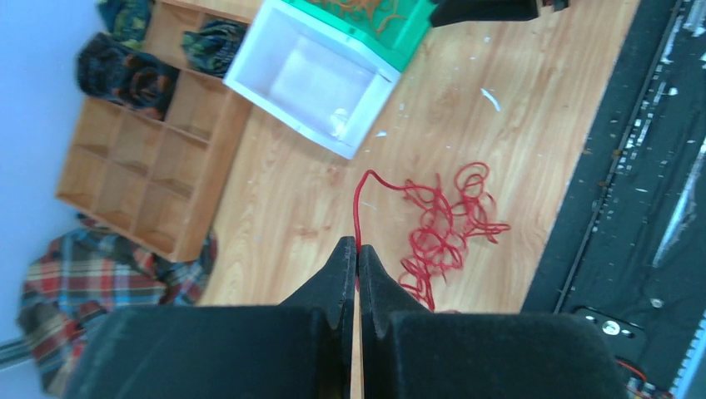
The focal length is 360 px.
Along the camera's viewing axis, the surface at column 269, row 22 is 44 cm out.
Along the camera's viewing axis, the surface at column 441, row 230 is 44 cm out.
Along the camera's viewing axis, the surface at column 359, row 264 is 11 cm out.
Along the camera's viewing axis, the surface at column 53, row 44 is 51 cm out.
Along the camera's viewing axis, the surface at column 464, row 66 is 43 cm out.
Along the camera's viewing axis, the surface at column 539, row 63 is 41 cm out.
